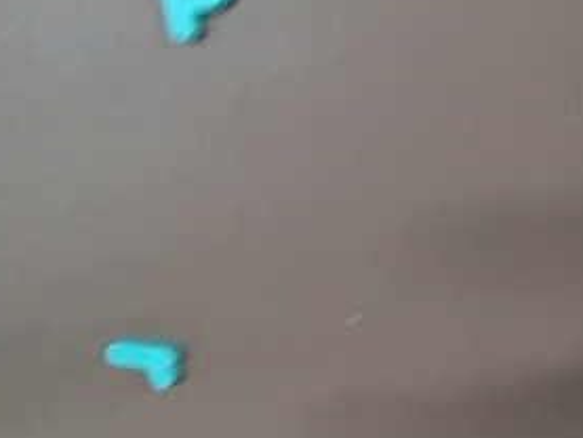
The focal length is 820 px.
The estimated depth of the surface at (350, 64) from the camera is 28.9 cm.
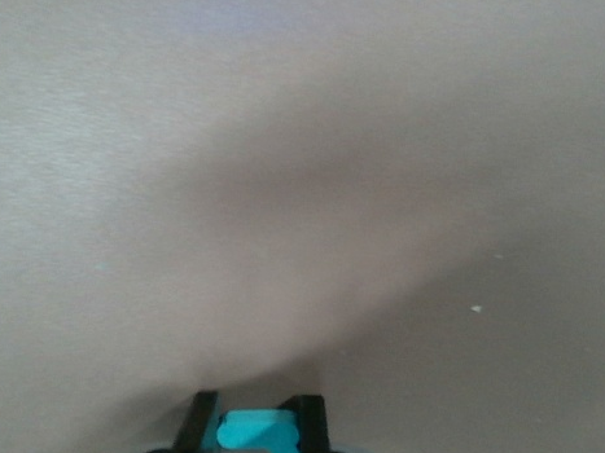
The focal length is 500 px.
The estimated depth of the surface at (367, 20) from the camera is 14.2 cm.
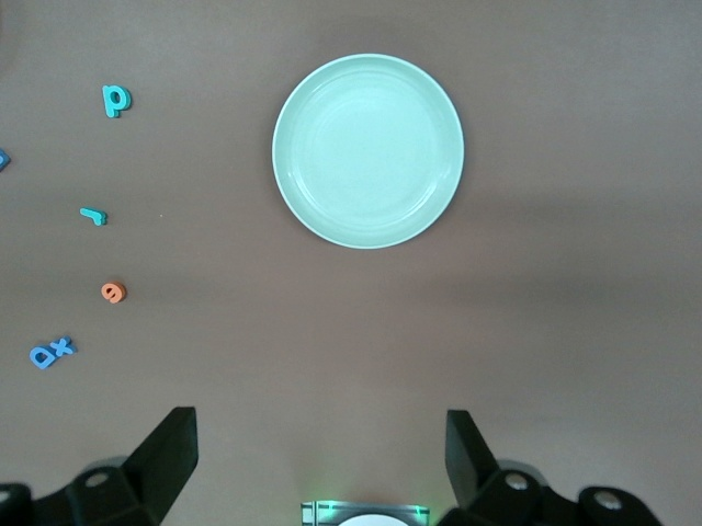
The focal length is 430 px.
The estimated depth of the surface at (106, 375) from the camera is 58.2 cm.
